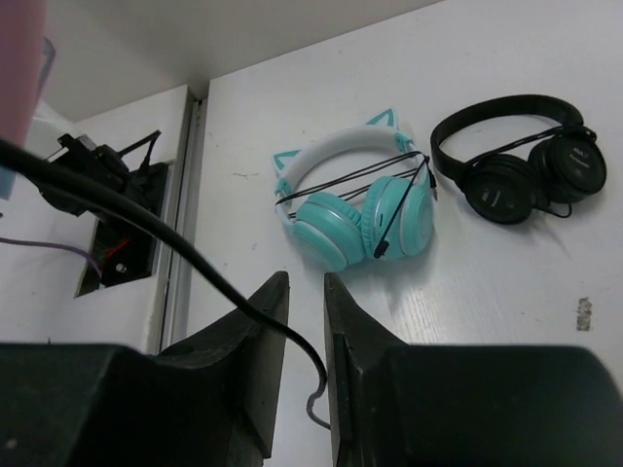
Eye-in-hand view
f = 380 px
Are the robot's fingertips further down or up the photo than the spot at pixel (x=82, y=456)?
up
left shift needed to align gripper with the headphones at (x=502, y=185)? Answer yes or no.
no
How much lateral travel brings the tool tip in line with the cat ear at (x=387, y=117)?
right by 87 millimetres
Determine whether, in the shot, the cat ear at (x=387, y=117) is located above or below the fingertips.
above
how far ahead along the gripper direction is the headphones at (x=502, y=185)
177 millimetres
